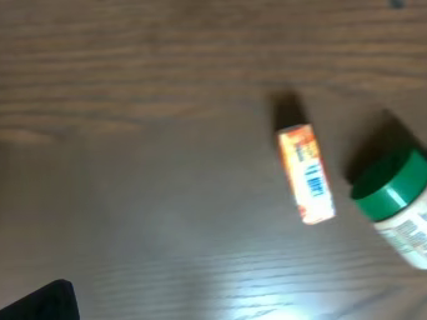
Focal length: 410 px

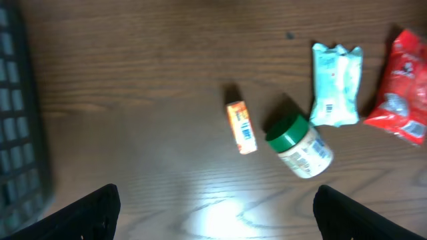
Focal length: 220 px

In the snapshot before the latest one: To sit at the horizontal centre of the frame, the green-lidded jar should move left.
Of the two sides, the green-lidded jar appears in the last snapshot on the right.
